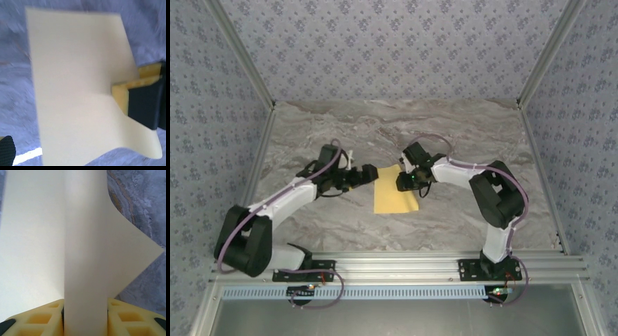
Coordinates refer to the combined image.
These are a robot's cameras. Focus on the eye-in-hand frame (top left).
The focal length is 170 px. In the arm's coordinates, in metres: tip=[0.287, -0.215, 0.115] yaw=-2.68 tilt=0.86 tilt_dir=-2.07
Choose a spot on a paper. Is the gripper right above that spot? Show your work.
Paper: pixel (78, 81)
Spot straight below the gripper: (25, 118)
Gap right in the picture ≈ 0.063 m
Gap up in the picture ≈ 0.035 m
Picture right, in the arm's axes = (cos(yaw), sin(yaw)) = (cos(-2.68), sin(-2.68)) = (-0.895, -0.445)
Picture up, in the arm's axes = (-sin(yaw), cos(yaw)) = (0.445, -0.895)
Move = gap right · picture right + gap up · picture up = 0.063 · (-0.895, -0.445) + 0.035 · (0.445, -0.895) = (-0.041, -0.059) m
Goal = tip + move = (0.287, -0.215) + (-0.041, -0.059) = (0.246, -0.274) m
Distance to move = √((-0.041)² + (-0.059)²) = 0.072 m
Lined up (within 0.02 m)? 0.072 ≥ 0.02, so no
